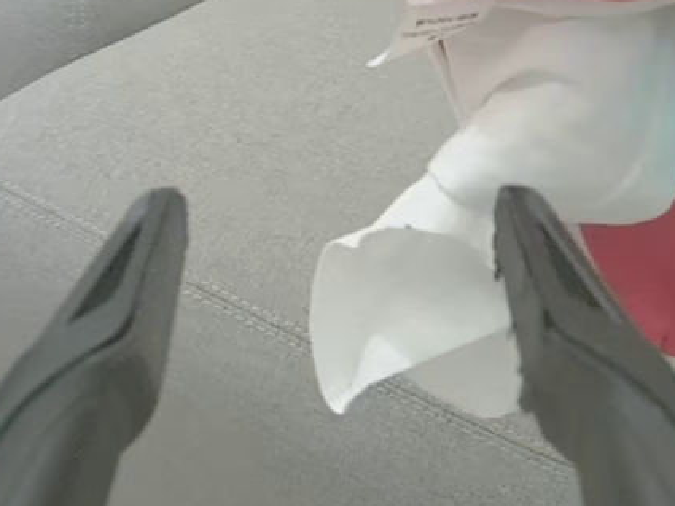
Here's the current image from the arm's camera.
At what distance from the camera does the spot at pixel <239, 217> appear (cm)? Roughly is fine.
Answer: 47 cm.
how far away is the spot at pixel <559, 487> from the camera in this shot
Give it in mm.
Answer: 398 mm.
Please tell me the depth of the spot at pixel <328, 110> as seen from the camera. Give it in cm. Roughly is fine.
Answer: 53 cm.
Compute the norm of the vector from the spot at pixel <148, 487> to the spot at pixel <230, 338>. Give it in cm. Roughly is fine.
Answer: 14 cm.
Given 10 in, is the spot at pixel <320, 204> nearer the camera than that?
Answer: Nope.
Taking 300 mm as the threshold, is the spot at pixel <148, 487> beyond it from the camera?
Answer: Yep.
